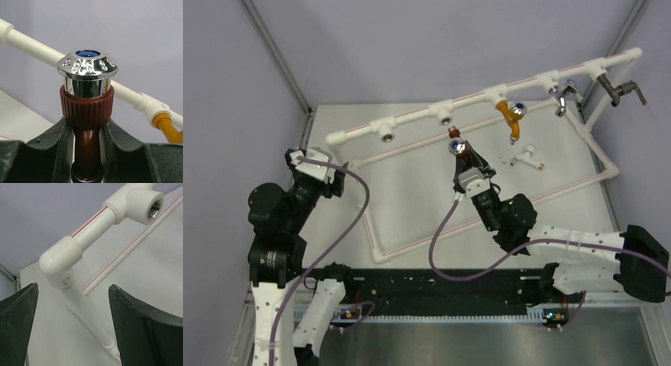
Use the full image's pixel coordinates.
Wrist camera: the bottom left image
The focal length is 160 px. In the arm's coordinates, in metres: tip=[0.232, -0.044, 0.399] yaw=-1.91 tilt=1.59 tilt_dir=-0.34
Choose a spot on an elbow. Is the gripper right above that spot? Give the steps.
Elbow: at (61, 261)
Going straight down, the gripper lands at: (126, 365)
Gap right in the picture ≈ -0.014 m
Gap up in the picture ≈ 0.039 m
Picture right, in the arm's axes = (cos(yaw), sin(yaw)) = (cos(-1.91), sin(-1.91)) = (-0.333, -0.943)
Picture up, in the arm's axes = (-sin(yaw), cos(yaw)) = (0.943, -0.333)
Move = gap right × picture right + gap up × picture up = -0.014 × (-0.333, -0.943) + 0.039 × (0.943, -0.333) = (0.041, 0.000) m
Goal = tip + move = (0.232, -0.044) + (0.041, 0.000) = (0.273, -0.044) m
Distance to move = √(0.041² + 0.000²) = 0.041 m
Lined up (within 0.02 m)? 0.041 ≥ 0.02, so no
